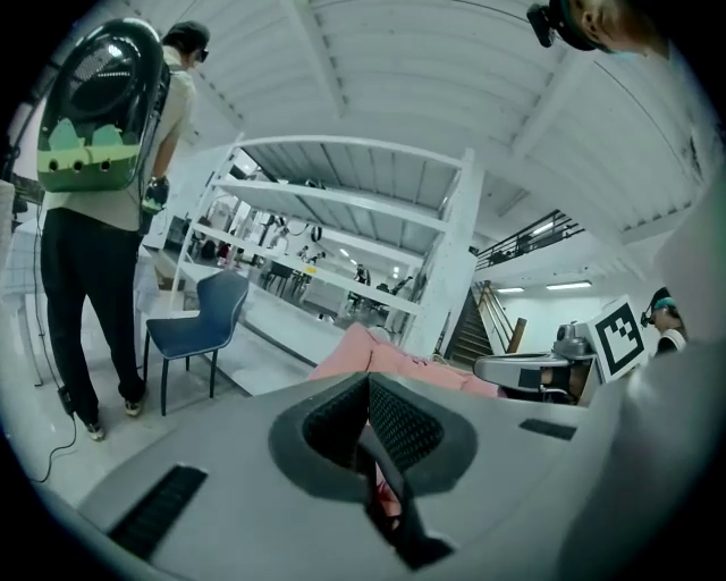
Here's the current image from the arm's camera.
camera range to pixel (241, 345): 1.25 meters
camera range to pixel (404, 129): 1.37 meters
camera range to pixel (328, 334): 1.15 meters
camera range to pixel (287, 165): 1.33 meters
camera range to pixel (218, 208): 3.35 meters
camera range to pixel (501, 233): 4.82 meters
